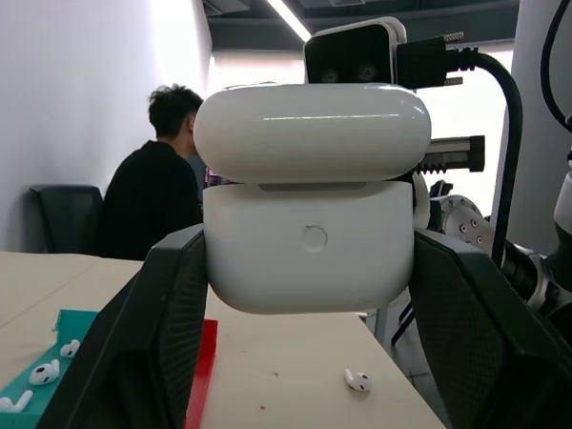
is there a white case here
Yes.
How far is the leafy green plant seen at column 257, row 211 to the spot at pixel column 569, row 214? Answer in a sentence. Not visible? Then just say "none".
none
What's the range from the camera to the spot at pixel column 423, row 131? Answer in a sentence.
It's about 81 mm away.
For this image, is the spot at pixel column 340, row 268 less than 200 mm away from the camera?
Yes.
